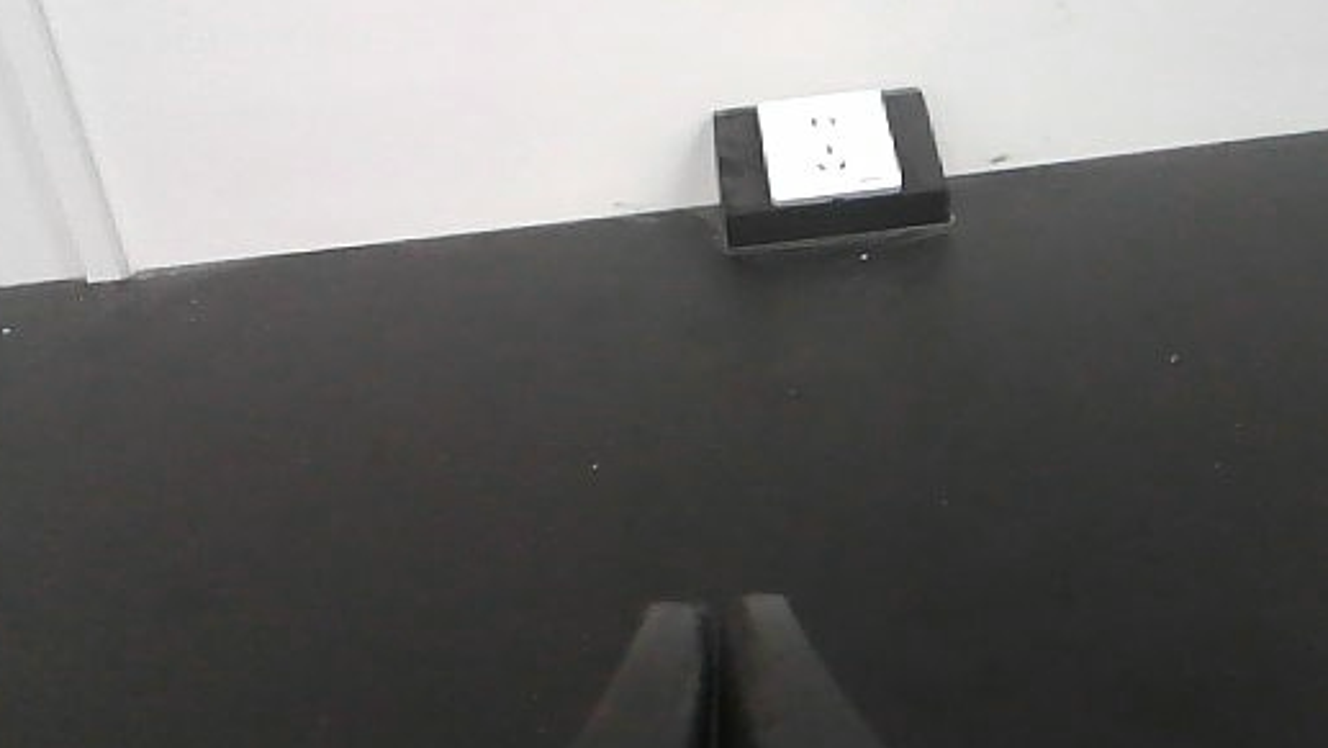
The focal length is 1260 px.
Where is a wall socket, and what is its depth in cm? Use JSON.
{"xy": [830, 147], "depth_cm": 82.8}
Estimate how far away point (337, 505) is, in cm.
58.9
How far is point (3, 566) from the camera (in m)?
0.571
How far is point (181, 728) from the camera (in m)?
0.461
